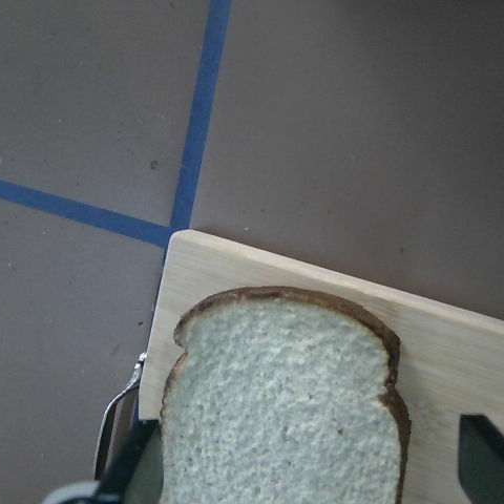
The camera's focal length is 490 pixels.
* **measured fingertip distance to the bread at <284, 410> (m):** 0.029
